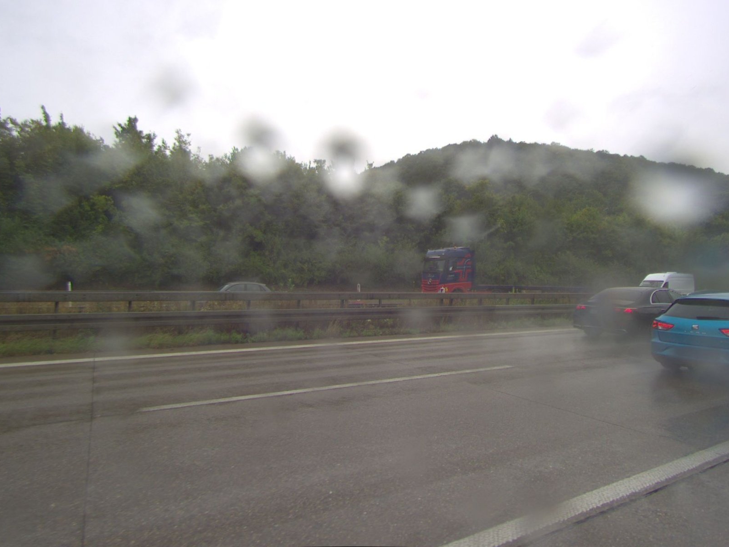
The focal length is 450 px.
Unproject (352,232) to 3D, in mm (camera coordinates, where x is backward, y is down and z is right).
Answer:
(-46409, -4087, -1246)

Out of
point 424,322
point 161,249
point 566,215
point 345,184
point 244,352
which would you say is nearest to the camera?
point 244,352

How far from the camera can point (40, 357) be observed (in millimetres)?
7563

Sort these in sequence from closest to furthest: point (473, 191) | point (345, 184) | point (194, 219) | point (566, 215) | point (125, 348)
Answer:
point (125, 348)
point (194, 219)
point (345, 184)
point (473, 191)
point (566, 215)

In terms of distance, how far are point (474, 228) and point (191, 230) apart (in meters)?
31.4

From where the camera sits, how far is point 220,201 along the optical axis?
1465 inches

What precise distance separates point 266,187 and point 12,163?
19.5m

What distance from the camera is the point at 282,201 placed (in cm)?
4002

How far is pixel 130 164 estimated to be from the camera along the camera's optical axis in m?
33.9

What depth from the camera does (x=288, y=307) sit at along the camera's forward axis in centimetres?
1129

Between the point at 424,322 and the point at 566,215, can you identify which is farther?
the point at 566,215

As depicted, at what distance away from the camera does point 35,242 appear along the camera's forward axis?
1087 inches

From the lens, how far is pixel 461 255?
30575mm

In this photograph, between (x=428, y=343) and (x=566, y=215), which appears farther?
(x=566, y=215)

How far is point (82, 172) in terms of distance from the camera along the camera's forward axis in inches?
1300

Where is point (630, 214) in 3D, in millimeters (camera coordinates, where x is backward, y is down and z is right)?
(-68009, -8513, 39867)

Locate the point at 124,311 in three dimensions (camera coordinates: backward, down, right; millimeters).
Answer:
(-9384, 766, -5086)

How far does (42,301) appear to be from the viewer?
972 cm

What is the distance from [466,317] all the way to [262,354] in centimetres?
759

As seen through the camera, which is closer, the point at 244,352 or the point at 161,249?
the point at 244,352

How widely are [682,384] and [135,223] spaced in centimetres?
3303

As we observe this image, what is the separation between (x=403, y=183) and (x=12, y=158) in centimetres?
3351

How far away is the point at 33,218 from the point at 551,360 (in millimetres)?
34659
